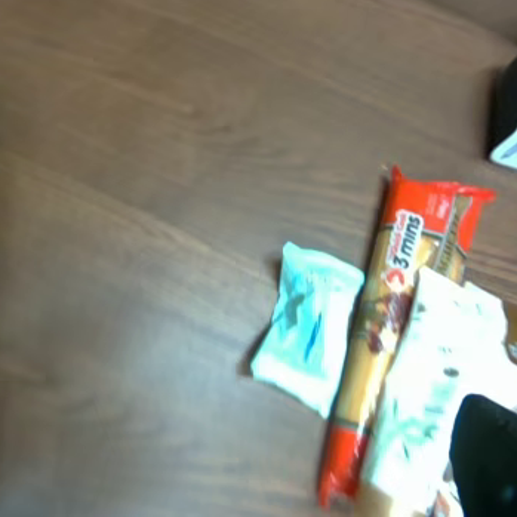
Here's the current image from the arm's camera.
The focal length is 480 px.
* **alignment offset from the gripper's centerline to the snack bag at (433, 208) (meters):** right 0.22, down 0.08
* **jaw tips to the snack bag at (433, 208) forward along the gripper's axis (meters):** 0.34
